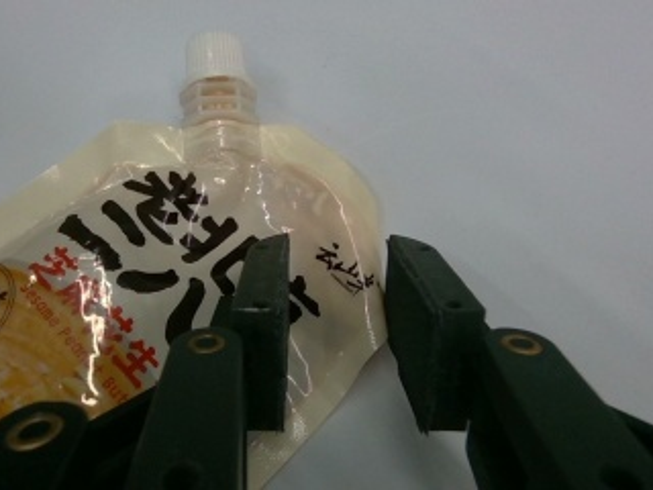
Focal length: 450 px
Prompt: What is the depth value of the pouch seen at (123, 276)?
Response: I'd estimate 9.7 cm.

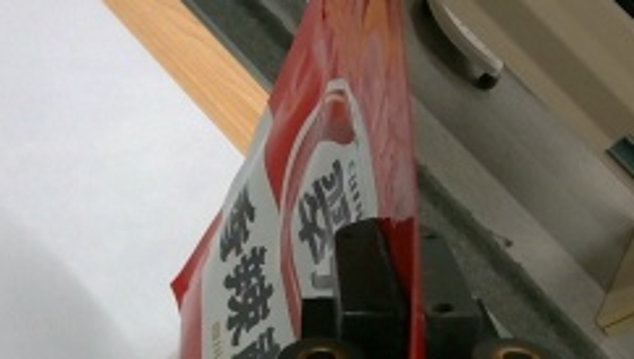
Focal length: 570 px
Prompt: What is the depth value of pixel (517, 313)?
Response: I'd estimate 135.4 cm.

